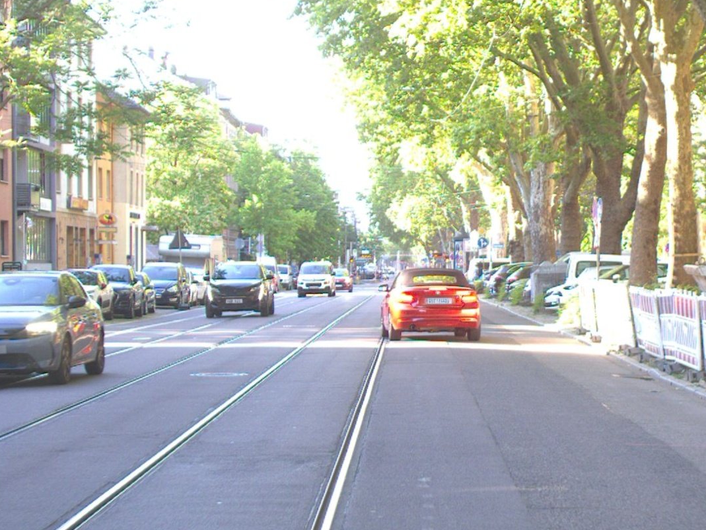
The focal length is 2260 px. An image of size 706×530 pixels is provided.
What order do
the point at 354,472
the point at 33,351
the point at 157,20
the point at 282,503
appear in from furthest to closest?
the point at 157,20, the point at 33,351, the point at 354,472, the point at 282,503

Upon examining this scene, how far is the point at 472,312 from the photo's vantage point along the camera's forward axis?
43.1 m

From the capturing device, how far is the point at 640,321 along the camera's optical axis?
128ft

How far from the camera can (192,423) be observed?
847 inches

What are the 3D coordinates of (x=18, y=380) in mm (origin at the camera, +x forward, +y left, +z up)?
(28761, 4224, -1456)

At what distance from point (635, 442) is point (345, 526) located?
21.5 ft

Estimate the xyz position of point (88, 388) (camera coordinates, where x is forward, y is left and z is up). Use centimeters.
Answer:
(2774, 322, -149)

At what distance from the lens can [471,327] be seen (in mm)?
43303

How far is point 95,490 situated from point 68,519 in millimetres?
1688

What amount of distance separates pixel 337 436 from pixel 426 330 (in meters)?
23.9

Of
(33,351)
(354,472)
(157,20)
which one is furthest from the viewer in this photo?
(157,20)

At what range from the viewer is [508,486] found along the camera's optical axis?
15.4 meters

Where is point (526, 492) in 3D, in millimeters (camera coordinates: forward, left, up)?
(15116, -1157, -1511)

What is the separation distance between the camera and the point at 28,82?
238ft

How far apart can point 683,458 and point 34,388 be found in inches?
455

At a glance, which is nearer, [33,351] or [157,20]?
[33,351]

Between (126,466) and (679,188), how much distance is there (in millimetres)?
41438

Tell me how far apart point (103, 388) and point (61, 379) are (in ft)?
4.88

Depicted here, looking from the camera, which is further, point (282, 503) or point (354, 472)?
point (354, 472)

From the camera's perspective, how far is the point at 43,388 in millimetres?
27799

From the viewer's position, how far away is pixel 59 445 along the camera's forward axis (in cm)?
1897

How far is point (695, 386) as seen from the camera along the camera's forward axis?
29124mm
